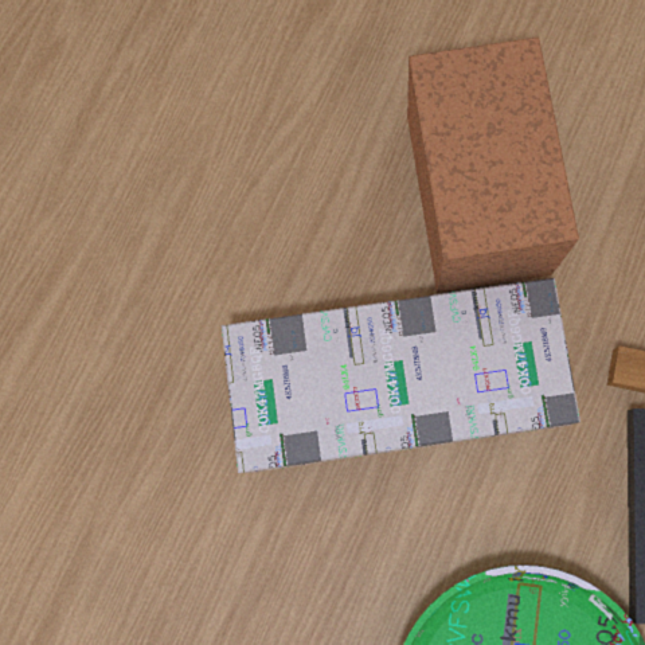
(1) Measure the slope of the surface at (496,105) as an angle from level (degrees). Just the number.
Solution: 0
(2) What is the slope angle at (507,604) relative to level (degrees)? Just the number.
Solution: 0
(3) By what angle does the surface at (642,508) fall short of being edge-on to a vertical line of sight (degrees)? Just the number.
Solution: 90
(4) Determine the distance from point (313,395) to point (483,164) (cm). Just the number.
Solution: 12.5
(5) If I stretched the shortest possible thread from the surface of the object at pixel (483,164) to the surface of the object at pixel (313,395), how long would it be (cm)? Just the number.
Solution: 0.6
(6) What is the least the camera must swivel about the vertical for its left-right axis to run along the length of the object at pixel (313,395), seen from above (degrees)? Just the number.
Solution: 7
